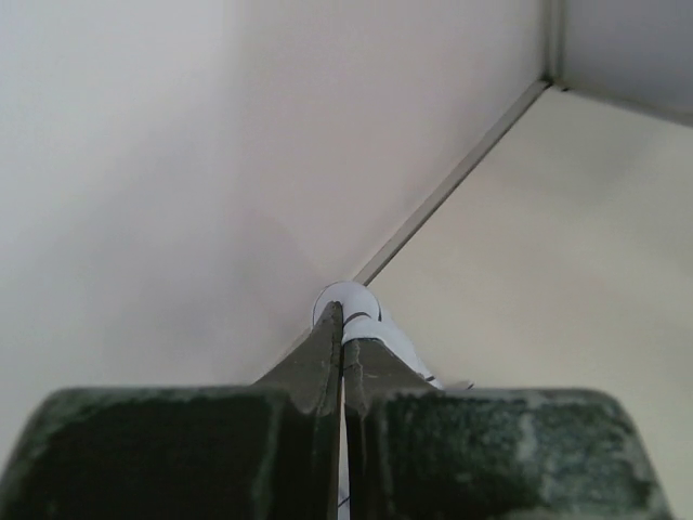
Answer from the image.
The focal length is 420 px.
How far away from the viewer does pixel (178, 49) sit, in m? roughly 0.344m
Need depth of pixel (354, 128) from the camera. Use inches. roughly 20.1in
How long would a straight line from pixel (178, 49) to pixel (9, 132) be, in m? roughly 0.139m
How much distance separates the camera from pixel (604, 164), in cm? roughly 59.7cm
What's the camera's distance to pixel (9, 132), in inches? roughly 11.8in
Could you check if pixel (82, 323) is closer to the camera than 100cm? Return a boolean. true
